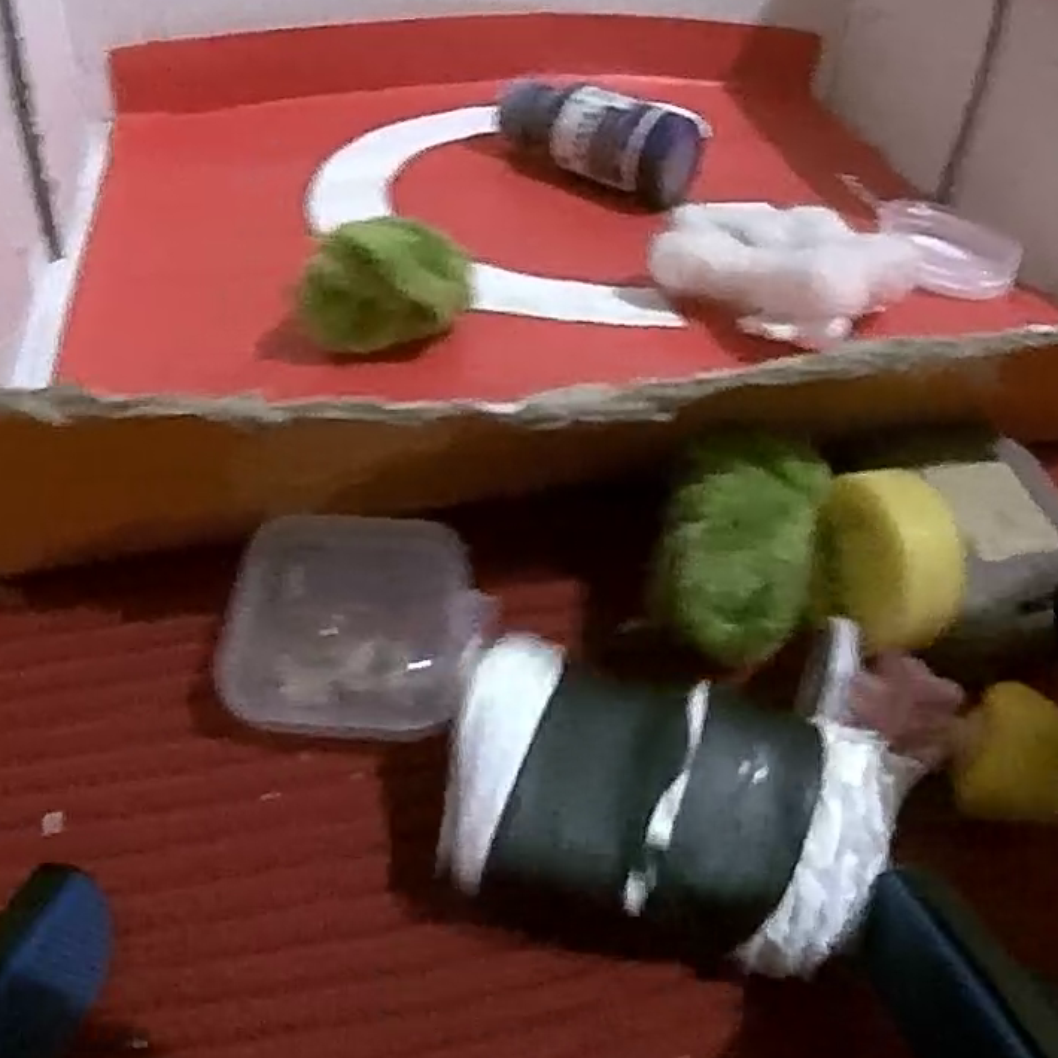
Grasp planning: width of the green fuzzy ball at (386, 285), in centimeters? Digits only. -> 3.3
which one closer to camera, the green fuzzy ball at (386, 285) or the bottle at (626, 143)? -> green fuzzy ball
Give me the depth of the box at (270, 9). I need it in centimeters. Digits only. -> 24.3
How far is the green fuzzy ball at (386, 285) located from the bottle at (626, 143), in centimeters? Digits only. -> 10.3
